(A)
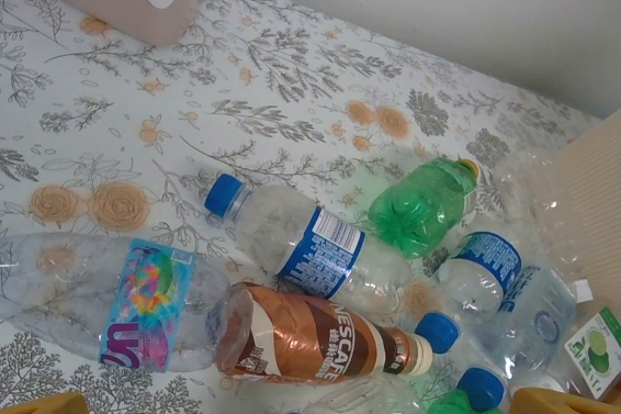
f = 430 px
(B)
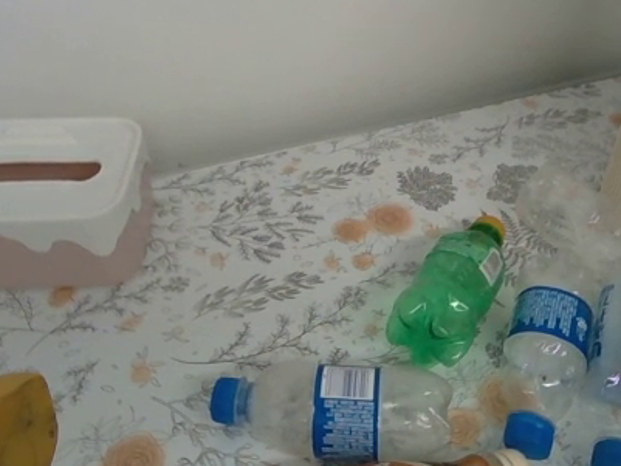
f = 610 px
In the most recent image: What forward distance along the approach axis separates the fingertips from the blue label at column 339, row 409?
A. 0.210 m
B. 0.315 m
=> A
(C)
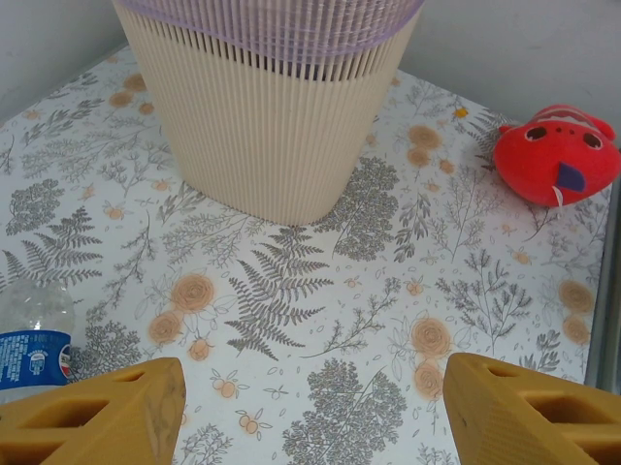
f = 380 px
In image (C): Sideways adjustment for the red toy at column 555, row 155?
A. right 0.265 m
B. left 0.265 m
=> A
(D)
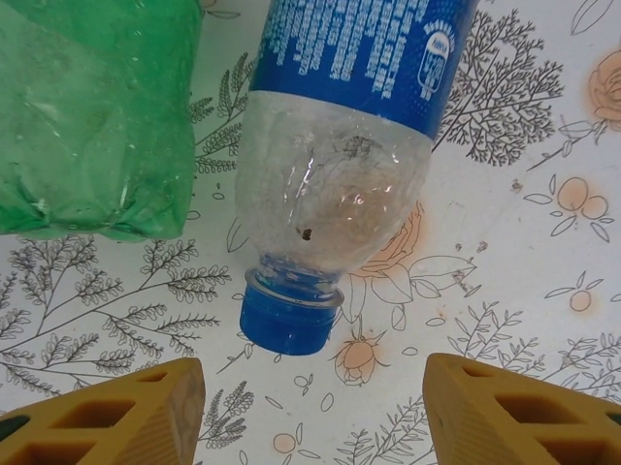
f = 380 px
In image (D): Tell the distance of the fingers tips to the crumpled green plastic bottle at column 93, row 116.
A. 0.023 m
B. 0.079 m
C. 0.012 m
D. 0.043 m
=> B
